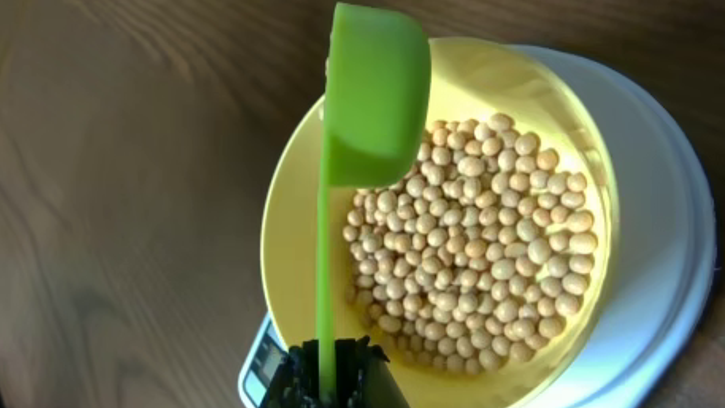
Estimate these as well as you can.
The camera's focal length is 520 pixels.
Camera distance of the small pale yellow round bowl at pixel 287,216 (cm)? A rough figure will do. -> From where the picture was taken, the small pale yellow round bowl at pixel 287,216 is about 20 cm away.
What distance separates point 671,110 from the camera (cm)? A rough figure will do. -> The estimated depth of point 671,110 from the camera is 20 cm.
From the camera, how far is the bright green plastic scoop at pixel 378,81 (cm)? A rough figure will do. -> From the lens, the bright green plastic scoop at pixel 378,81 is about 12 cm away.
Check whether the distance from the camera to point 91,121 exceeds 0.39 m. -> Yes
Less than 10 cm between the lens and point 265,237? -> No
